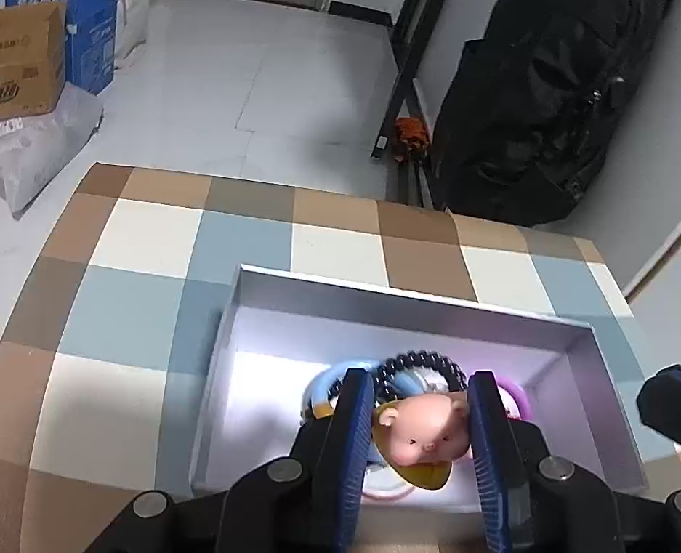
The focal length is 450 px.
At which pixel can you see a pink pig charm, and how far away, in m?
[424, 433], 0.109 m

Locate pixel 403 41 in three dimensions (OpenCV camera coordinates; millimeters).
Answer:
(260, -1098, 1878)

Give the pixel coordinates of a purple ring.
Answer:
(517, 393)

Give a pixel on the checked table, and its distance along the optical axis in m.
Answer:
(150, 246), 0.264 m

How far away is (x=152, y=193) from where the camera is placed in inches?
11.68

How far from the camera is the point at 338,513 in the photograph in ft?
0.235

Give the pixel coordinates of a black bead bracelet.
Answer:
(422,364)

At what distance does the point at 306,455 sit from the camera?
0.288 ft

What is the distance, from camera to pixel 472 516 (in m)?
0.137

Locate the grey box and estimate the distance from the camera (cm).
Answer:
(411, 301), 20.0 cm

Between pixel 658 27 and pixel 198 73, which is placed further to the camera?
pixel 198 73

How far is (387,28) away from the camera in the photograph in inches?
86.19

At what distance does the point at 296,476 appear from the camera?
0.258ft

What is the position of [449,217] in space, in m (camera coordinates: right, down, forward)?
(0.088, -0.048, 0.355)

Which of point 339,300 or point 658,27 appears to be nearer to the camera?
point 339,300

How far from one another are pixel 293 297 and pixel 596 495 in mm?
155

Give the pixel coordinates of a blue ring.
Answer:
(325, 388)

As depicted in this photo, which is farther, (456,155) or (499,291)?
(456,155)

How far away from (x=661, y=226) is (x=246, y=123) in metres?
1.073

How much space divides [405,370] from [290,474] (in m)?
0.144

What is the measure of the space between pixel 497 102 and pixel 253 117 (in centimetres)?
89.7

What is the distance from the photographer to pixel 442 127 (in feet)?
2.124

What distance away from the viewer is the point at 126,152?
3.271ft
